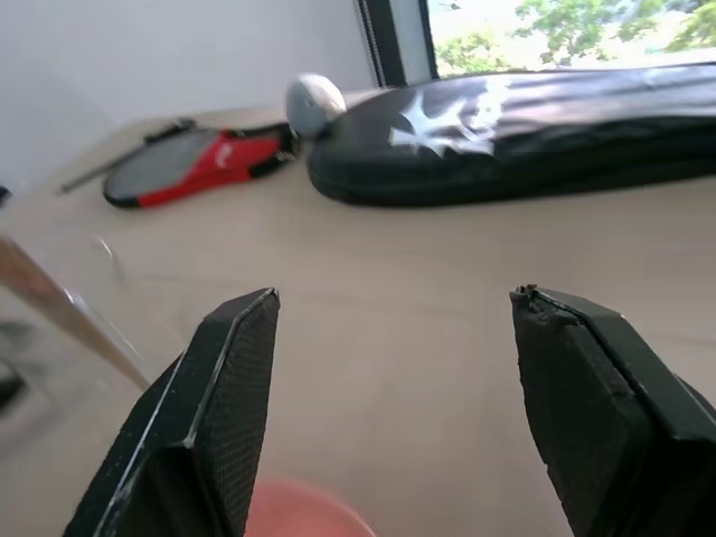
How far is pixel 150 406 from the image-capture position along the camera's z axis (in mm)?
62

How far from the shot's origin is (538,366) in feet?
0.282

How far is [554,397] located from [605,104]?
0.340m

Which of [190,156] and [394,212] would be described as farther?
[190,156]

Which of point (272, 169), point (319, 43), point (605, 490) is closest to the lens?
point (605, 490)

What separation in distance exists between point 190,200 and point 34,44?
60.5 cm

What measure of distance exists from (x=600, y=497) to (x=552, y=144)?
0.307 meters

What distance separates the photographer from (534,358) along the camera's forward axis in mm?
89

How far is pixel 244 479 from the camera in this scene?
7.2 cm

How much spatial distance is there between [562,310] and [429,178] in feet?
0.965

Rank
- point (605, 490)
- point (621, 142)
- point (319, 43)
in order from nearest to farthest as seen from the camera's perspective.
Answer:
point (605, 490), point (621, 142), point (319, 43)

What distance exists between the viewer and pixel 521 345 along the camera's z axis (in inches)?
3.83

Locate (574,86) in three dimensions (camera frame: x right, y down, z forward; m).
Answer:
(0.193, -0.159, 0.383)

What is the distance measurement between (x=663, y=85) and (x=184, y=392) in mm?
419

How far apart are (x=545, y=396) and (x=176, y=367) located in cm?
6.5

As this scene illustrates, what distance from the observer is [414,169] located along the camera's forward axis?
372 millimetres

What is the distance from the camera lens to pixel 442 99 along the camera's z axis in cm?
44.9

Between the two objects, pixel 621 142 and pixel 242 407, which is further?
pixel 621 142

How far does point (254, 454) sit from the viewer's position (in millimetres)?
79

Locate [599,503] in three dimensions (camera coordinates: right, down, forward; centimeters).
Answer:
(3.6, 3.4, 6.4)

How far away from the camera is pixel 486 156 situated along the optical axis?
1.138 feet

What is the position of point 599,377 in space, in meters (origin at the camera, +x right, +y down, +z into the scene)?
(0.036, 0.016, 0.064)

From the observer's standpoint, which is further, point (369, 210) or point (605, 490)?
point (369, 210)
